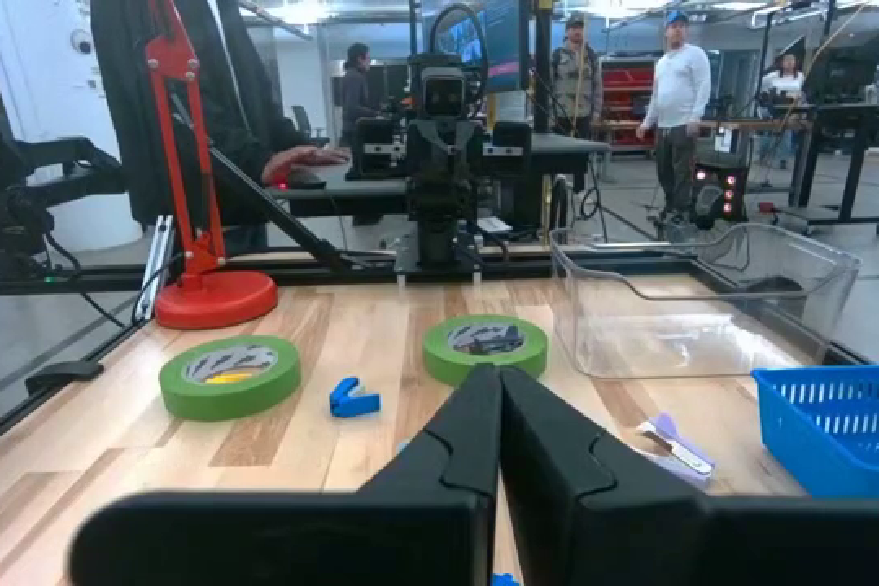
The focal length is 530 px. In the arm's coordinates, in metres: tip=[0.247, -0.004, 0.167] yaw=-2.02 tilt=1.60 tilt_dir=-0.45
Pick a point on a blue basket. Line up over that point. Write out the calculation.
Blue basket: at (865, 424)
Going straight down, the gripper lands: below the image
Gap right in the image ≈ 0.297 m
Gap up in the image ≈ 0.241 m
Image right, in the arm's axes = (cos(yaw), sin(yaw)) = (cos(-2.02), sin(-2.02)) = (-0.434, -0.901)
Image up, in the arm's axes = (-sin(yaw), cos(yaw)) = (0.901, -0.434)
Move = gap right × image right + gap up × image up = 0.297 × (-0.434, -0.901) + 0.241 × (0.901, -0.434) = (0.088, -0.372) m
New position = tip + move = (0.247, -0.004) + (0.088, -0.372) = (0.335, -0.376) m
Distance to move = √(0.088² + (-0.372)²) = 0.382 m
Lined up to begin with (within 0.02 m)? 0.382 ≥ 0.02, so no
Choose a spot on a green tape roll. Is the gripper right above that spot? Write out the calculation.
Green tape roll: at (231, 376)
Going straight down, the gripper lands: below the image
Gap right in the image ≈ -0.204 m
Gap up in the image ≈ 0.319 m
Image right, in the arm's axes = (cos(yaw), sin(yaw)) = (cos(-2.02), sin(-2.02)) = (-0.434, -0.901)
Image up, in the arm's axes = (-sin(yaw), cos(yaw)) = (0.901, -0.434)
Move = gap right × image right + gap up × image up = -0.204 × (-0.434, -0.901) + 0.319 × (0.901, -0.434) = (0.376, 0.045) m
New position = tip + move = (0.247, -0.004) + (0.376, 0.045) = (0.623, 0.041) m
Distance to move = √(0.376² + 0.045²) = 0.379 m
Lined up (within 0.02 m)? 0.379 ≥ 0.02, so no
